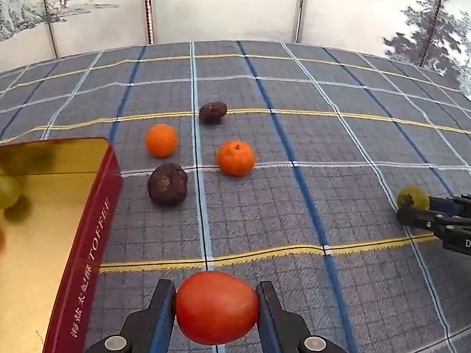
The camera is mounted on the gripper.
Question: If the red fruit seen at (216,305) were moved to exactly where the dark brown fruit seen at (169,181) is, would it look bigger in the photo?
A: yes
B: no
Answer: B

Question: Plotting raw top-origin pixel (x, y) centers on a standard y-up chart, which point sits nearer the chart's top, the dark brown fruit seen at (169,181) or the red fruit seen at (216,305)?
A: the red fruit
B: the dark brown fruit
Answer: A

